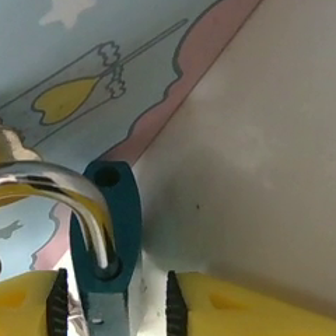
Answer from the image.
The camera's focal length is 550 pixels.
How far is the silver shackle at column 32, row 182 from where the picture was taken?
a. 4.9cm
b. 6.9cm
b
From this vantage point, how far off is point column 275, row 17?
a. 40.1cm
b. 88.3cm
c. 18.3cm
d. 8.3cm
d
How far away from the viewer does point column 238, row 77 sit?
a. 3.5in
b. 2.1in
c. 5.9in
a
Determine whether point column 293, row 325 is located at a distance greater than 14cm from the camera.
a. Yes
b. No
b
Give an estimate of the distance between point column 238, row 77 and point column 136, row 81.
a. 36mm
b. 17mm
b
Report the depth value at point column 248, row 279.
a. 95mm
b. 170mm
a
